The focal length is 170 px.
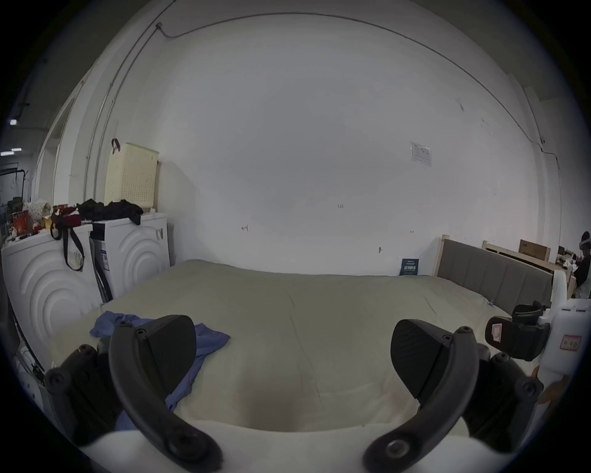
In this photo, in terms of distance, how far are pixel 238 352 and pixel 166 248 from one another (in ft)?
3.404

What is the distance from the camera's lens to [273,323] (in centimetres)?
59.2

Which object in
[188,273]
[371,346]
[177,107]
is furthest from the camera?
[177,107]

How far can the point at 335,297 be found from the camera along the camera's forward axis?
0.825 meters

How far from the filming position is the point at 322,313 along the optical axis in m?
0.682

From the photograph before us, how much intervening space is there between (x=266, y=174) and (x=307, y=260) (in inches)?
25.85

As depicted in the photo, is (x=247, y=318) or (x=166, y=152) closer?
(x=247, y=318)

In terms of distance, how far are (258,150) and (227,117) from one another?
39.0 centimetres

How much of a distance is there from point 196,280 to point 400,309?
1056mm

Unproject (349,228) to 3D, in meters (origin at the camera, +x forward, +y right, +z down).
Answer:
(1.167, 0.368, -0.061)

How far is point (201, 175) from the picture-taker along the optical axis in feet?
3.678

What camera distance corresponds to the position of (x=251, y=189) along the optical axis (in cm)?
113.5

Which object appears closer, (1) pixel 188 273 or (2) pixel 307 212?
(1) pixel 188 273

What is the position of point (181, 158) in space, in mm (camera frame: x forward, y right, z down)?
(1095, -899, -621)

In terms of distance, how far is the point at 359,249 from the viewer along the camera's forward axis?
1188 millimetres

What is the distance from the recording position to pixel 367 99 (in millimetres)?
1010

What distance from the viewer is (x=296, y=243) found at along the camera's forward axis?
118.3 centimetres

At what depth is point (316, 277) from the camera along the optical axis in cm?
106.9

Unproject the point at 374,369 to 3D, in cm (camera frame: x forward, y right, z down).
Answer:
(37.4, 22.6, 38.1)

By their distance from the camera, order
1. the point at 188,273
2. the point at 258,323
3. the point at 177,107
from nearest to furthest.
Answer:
the point at 258,323, the point at 188,273, the point at 177,107

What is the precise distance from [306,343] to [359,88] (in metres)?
1.671

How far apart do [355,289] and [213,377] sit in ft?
2.702

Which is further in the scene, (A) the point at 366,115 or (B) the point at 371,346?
(A) the point at 366,115
